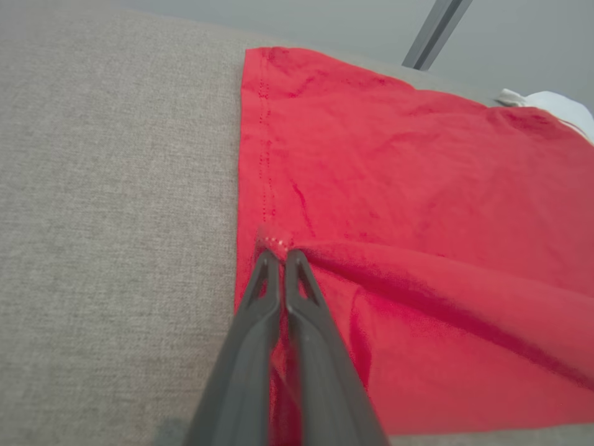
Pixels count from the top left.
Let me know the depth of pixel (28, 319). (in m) 0.101 m
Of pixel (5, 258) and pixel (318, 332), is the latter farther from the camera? no
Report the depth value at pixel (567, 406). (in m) 0.128 m
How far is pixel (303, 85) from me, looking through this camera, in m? 0.218 m
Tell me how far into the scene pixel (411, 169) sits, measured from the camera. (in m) 0.190 m
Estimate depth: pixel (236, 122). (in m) 0.184 m
